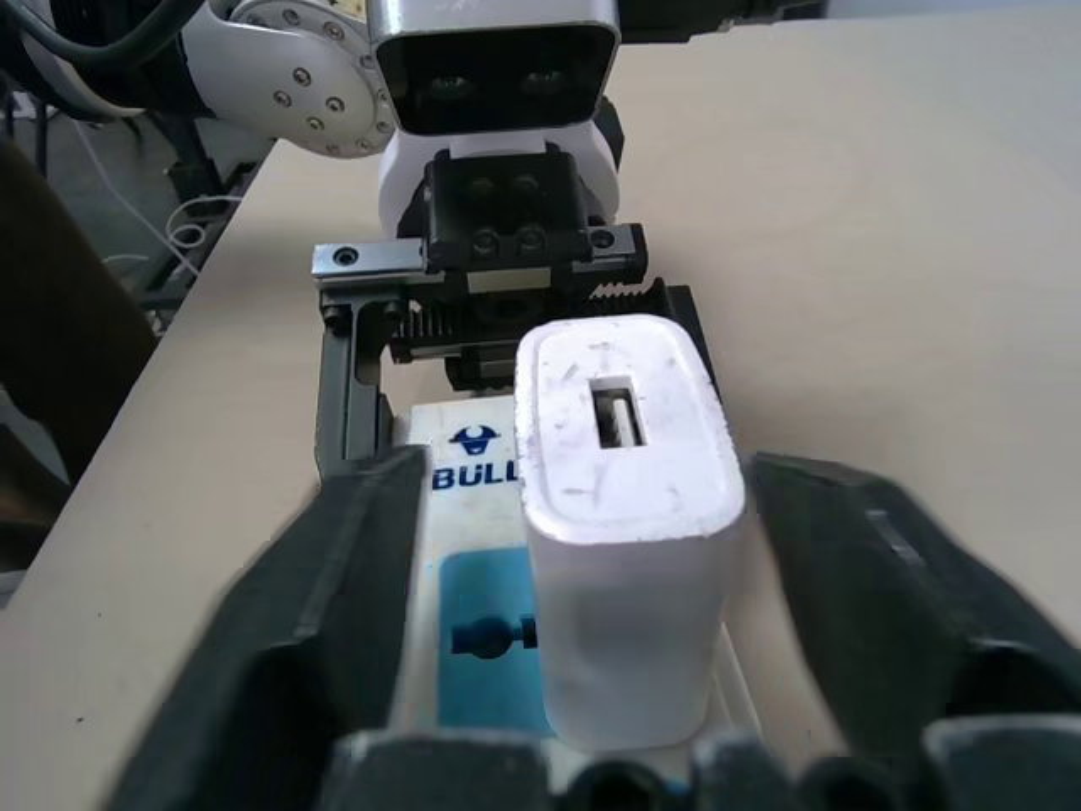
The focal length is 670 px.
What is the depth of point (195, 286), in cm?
28.1
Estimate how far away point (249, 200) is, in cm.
34.8
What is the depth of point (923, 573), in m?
0.067
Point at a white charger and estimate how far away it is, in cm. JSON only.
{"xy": [629, 465], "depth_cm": 8.5}
